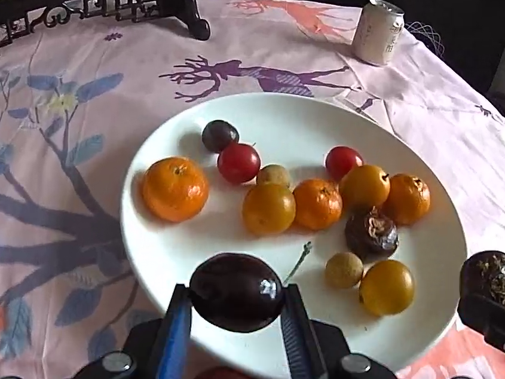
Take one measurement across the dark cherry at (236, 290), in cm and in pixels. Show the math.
True span ≈ 2.5 cm
Endpoints: (225, 329), (248, 255)
Apparent span = √((248 − 225)² + (329 − 255)²) = 77 px
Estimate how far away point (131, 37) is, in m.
0.452
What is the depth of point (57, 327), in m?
0.197
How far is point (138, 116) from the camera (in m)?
0.331
